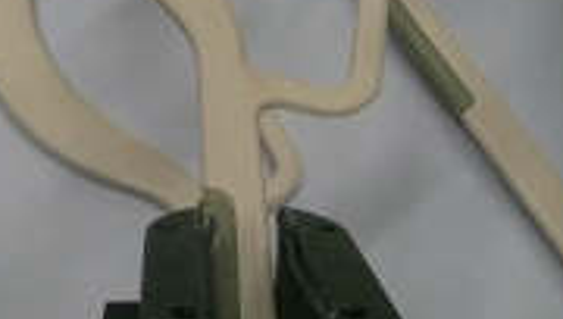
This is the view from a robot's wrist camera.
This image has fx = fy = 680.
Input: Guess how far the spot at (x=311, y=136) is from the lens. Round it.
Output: 19 centimetres
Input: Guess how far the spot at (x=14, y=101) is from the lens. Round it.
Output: 19 centimetres
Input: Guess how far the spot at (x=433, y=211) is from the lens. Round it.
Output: 18 centimetres
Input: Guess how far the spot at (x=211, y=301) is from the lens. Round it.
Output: 8 centimetres
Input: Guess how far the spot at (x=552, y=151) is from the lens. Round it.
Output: 19 centimetres
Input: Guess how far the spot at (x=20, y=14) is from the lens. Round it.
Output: 21 centimetres
